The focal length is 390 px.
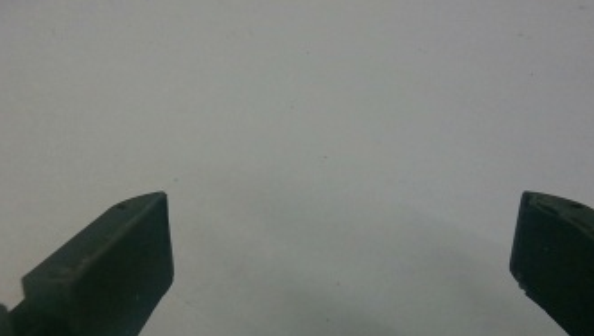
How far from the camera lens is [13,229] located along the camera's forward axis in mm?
157

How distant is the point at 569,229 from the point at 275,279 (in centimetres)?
9.1

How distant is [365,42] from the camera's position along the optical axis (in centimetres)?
22.4

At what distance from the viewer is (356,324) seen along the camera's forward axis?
12.4cm

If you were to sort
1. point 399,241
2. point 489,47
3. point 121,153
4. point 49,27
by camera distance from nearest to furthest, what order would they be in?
point 399,241, point 121,153, point 489,47, point 49,27

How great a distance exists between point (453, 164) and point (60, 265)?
146mm

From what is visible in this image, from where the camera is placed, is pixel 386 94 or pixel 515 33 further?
pixel 515 33

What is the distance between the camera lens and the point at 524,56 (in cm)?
20.7

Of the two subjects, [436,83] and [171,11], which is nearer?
[436,83]

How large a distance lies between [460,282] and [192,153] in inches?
4.78

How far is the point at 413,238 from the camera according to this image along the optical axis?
14.2cm

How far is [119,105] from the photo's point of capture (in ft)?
0.663

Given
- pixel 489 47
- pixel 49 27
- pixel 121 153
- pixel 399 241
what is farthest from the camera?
pixel 49 27

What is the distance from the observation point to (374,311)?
0.126 m

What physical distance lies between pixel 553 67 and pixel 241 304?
193 mm

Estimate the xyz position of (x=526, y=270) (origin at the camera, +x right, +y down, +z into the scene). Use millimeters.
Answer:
(53, 23, 87)

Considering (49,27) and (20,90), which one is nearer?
(20,90)

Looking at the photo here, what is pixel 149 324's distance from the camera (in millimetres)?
129

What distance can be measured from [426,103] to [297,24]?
0.098m

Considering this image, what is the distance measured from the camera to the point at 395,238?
0.469 ft

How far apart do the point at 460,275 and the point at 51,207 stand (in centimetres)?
16.3

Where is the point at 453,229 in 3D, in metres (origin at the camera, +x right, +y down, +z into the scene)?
(0.058, 0.023, 0.144)

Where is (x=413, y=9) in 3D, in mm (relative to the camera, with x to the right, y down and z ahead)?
(72, -97, 242)
